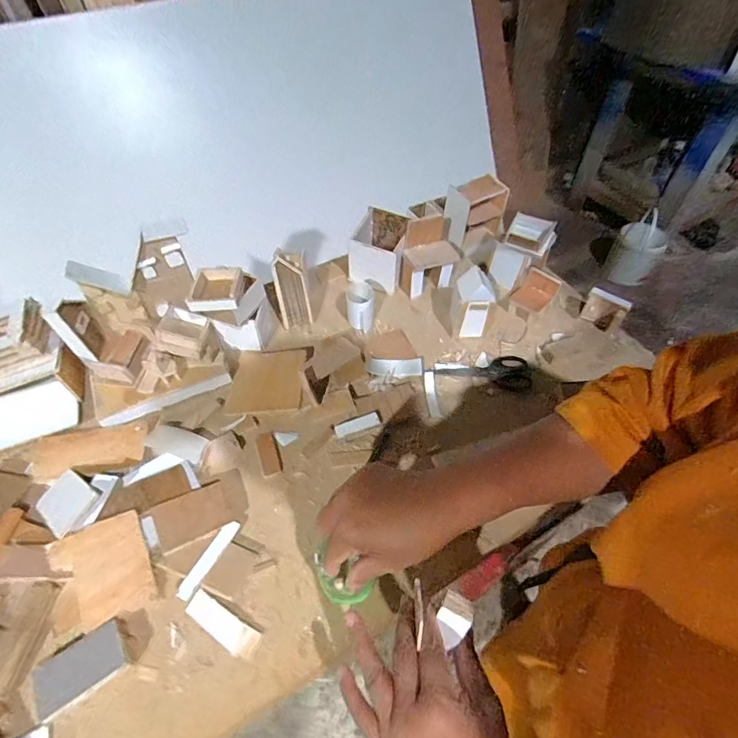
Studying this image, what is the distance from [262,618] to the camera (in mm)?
425

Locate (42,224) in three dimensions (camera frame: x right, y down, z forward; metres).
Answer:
(-0.711, -0.315, 0.940)

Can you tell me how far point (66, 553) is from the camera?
426mm

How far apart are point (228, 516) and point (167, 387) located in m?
0.204

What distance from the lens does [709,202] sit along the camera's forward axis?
1874 mm

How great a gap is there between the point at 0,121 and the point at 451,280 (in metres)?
0.946

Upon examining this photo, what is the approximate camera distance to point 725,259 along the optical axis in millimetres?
1998

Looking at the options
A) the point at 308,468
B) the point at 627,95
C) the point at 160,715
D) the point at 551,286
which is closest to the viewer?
the point at 160,715

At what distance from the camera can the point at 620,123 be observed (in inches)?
69.58

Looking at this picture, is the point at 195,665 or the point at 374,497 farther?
the point at 195,665

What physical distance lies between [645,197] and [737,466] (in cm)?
242.5

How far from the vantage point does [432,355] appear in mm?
623

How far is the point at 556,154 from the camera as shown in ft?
6.750

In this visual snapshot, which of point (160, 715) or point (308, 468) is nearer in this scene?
point (160, 715)

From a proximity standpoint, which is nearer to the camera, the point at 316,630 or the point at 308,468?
the point at 316,630

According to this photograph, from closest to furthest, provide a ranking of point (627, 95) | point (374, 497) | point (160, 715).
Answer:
point (374, 497)
point (160, 715)
point (627, 95)

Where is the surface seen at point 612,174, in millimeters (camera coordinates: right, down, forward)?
(1165, -928, 2062)

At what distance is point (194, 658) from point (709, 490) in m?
0.446

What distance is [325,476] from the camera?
0.515 metres

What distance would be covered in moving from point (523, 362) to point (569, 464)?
0.962 ft

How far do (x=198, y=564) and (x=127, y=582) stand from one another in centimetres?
7.2

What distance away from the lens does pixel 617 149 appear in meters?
1.943

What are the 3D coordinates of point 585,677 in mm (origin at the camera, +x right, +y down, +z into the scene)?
(148, 210, 293)
